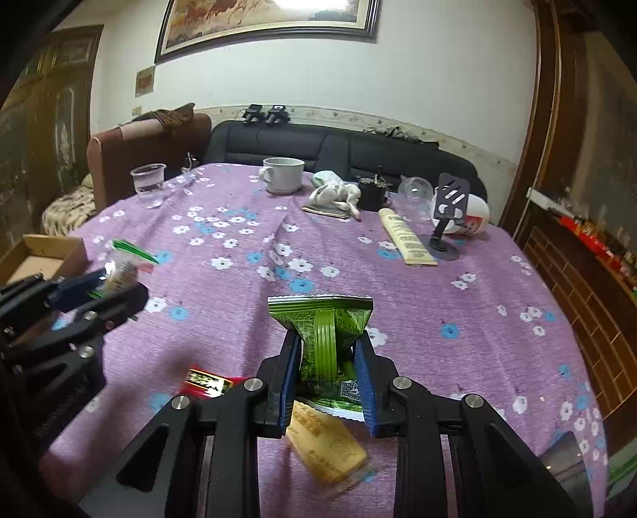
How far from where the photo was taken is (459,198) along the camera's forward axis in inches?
13.43

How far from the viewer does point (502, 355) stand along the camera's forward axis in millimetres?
199

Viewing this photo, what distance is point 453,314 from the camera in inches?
9.77

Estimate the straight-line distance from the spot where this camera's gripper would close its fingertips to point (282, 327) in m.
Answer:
0.091

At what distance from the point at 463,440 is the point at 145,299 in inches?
6.68

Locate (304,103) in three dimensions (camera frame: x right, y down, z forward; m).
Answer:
(-0.138, -1.158, 1.373)

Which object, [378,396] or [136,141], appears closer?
[378,396]

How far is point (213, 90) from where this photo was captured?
136.6cm

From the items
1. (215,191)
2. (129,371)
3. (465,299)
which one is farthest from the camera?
(215,191)

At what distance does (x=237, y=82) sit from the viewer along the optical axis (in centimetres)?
132.0

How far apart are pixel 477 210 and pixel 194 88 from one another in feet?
7.144

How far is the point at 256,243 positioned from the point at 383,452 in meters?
0.272

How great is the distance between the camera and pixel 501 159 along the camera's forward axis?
1.262 meters

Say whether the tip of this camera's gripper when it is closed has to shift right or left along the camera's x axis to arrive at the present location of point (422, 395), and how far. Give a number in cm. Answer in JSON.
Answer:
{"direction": "right", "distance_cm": 3.1}

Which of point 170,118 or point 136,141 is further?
point 170,118

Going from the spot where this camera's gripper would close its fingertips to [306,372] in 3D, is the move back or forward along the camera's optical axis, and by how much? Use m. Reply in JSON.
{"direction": "back", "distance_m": 0.029}

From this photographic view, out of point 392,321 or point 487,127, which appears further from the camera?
point 487,127

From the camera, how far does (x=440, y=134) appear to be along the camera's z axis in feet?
4.274

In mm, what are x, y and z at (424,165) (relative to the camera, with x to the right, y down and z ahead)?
(592, -646, 1265)

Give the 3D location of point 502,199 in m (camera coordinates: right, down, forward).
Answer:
(1.316, -0.552, 1.411)

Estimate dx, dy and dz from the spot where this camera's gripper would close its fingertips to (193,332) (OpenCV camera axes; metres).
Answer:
(-0.117, 0.015, 0.060)

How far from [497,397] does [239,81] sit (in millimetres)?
2079

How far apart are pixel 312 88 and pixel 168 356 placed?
1742 mm

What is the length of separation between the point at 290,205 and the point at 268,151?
1.145 metres

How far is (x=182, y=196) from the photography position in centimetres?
41.6

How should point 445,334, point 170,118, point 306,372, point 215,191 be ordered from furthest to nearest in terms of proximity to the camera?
point 170,118
point 215,191
point 445,334
point 306,372

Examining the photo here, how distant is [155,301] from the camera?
8.09 inches
